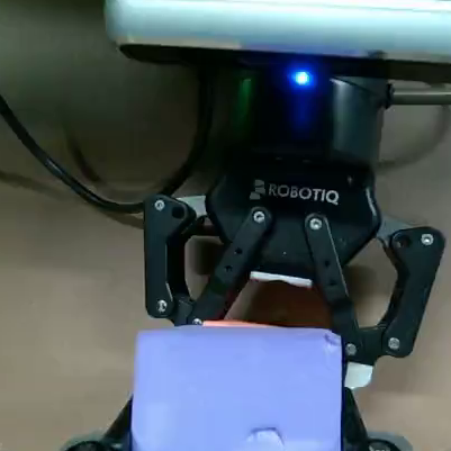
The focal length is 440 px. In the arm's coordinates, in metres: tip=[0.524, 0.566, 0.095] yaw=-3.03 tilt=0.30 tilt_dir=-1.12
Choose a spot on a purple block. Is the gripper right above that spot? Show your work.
Purple block: pixel (237, 409)
Going straight down, the gripper lands at: (246, 401)
Gap right in the picture ≈ 0.004 m
Gap up in the picture ≈ 0.005 m
Picture right, in the arm's axes = (cos(yaw), sin(yaw)) = (cos(-3.03), sin(-3.03)) = (-0.994, -0.111)
Picture up, in the arm's axes = (-sin(yaw), cos(yaw)) = (0.111, -0.994)
Move = gap right × picture right + gap up × picture up = 0.004 × (-0.994, -0.111) + 0.005 × (0.111, -0.994) = (-0.003, -0.005) m
New position = tip + move = (0.524, 0.566) + (-0.003, -0.005) = (0.521, 0.561) m
Length of the move = √((-0.003)² + (-0.005)²) = 0.006 m
Lined up (within 0.02 m)? 0.006 < 0.02, so yes
